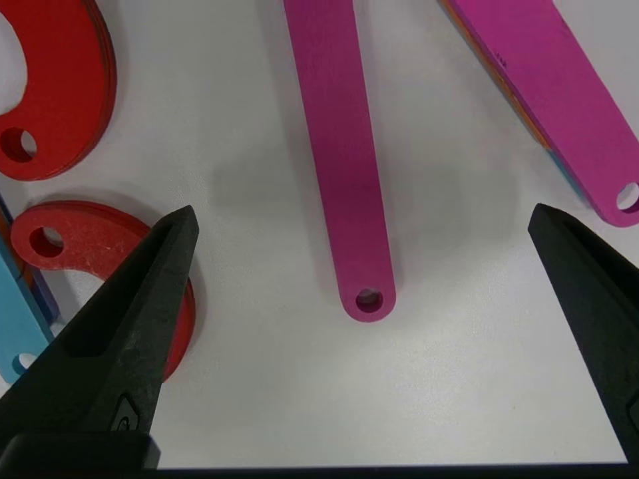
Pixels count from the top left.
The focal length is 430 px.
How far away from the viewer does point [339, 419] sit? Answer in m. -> 0.166 m
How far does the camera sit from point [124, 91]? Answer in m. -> 0.126 m
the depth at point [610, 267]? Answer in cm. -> 9.1 cm
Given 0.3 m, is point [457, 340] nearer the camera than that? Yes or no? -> Yes
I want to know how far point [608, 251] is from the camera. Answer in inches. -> 3.7 in
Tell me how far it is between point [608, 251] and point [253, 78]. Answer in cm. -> 10.2 cm
